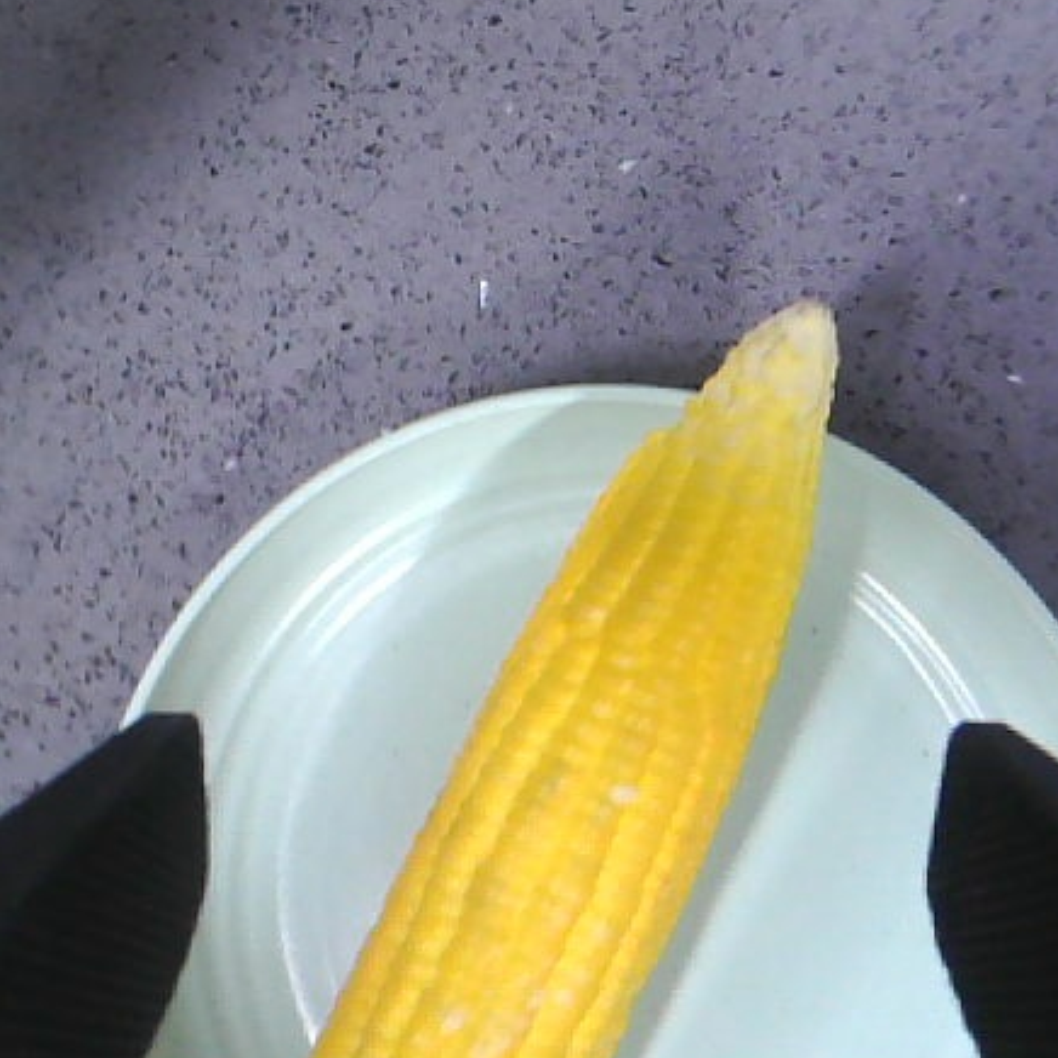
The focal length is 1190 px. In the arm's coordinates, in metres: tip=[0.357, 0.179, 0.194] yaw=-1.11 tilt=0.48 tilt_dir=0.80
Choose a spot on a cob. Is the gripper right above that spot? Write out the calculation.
Cob: at (539, 894)
Spot straight below the gripper: (644, 724)
Error right in the picture ≈ -0.016 m
Error up in the picture ≈ -0.027 m
Picture right, in the arm's axes = (cos(yaw), sin(yaw)) = (cos(-1.11), sin(-1.11)) = (0.445, -0.896)
Picture up, in the arm's axes = (-sin(yaw), cos(yaw)) = (0.896, 0.445)
Move = error right × picture right + error up × picture up = -0.016 × (0.445, -0.896) + (-0.027) × (0.896, 0.445) = (-0.031, 0.002) m
Goal = tip + move = (0.357, 0.179) + (-0.031, 0.002) = (0.326, 0.181) m
Distance to move = √((-0.031)² + 0.002²) = 0.031 m
Lined up (within 0.02 m)? 0.031 ≥ 0.02, so no
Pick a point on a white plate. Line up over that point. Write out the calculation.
White plate: at (333, 653)
Spot straight below the gripper: (644, 724)
Error right in the picture ≈ -0.070 m
Error up in the picture ≈ 0.008 m
Picture right, in the arm's axes = (cos(yaw), sin(yaw)) = (cos(-1.11), sin(-1.11)) = (0.445, -0.896)
Picture up, in the arm's axes = (-sin(yaw), cos(yaw)) = (0.896, 0.445)
Move = error right × picture right + error up × picture up = -0.070 × (0.445, -0.896) + 0.008 × (0.896, 0.445) = (-0.024, 0.066) m
Goal = tip + move = (0.357, 0.179) + (-0.024, 0.066) = (0.333, 0.245) m
Distance to move = √((-0.024)² + 0.066²) = 0.070 m
Lined up to begin with (within 0.02 m)? 0.070 ≥ 0.02, so no
